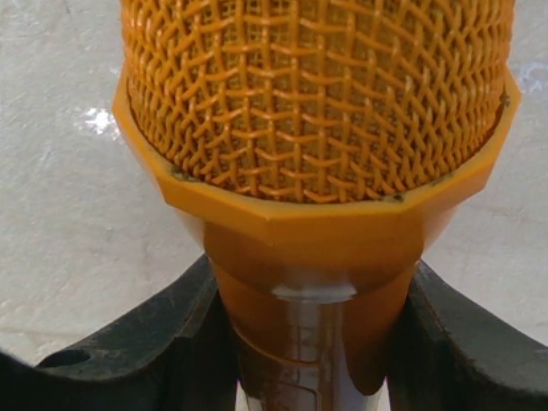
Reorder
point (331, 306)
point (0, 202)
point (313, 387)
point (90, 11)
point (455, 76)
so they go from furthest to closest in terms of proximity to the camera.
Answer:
point (0, 202) > point (90, 11) > point (313, 387) > point (331, 306) > point (455, 76)

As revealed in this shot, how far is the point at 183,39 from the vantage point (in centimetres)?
6.2

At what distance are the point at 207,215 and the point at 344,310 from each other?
0.094 feet

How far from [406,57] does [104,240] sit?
0.142 meters

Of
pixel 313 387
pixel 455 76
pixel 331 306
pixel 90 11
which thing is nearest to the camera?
pixel 455 76

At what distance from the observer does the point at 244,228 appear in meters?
0.066

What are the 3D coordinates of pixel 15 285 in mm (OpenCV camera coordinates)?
(-80, 25, 186)

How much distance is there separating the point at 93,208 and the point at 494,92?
5.41 inches

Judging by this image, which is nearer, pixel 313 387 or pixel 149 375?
pixel 149 375

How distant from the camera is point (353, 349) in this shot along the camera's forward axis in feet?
0.312

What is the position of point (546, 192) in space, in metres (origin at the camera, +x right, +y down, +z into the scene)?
(0.093, -0.004, 0.190)

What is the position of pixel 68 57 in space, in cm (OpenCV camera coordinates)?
(-5.5, -4.0, 15.8)

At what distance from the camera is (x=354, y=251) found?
0.069 meters

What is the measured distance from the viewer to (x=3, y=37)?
0.507 feet

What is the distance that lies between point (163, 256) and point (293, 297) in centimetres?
11.3

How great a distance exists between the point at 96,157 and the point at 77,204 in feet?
0.054

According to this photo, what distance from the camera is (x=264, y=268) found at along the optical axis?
0.074 m

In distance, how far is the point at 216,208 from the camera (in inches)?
2.59

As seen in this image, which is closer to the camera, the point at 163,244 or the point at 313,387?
the point at 313,387

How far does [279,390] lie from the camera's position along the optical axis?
107 millimetres

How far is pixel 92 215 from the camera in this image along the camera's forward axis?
0.586ft

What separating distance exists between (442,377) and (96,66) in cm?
12.6
